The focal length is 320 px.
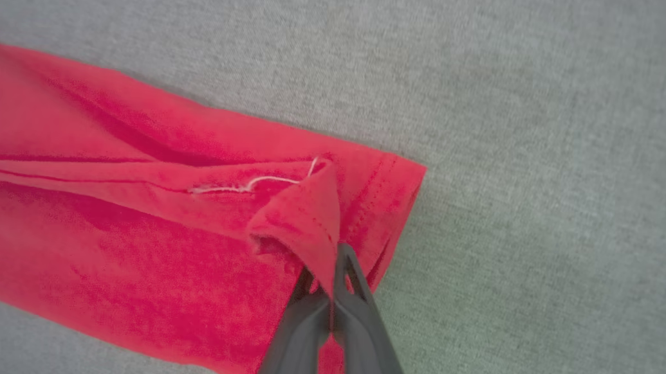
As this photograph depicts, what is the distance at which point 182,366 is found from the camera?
14.3cm

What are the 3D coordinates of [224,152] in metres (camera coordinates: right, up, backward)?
(-0.047, 0.015, -0.137)

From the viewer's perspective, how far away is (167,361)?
14.3cm

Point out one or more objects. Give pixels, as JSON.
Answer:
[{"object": "loose white thread", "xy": [250, 186]}]

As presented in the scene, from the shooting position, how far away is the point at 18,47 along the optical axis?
0.539ft

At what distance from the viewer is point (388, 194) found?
0.421 ft

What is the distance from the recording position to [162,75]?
0.153m

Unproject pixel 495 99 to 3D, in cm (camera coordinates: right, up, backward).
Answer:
(6.9, 3.7, -13.7)

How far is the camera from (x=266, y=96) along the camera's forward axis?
14.6 cm

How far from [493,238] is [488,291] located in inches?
0.85

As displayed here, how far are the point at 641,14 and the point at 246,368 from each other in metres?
0.230

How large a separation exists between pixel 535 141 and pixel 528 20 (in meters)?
0.054

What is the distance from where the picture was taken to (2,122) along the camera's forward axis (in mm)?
149

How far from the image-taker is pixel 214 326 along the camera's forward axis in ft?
0.448

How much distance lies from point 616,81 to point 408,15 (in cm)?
9.2
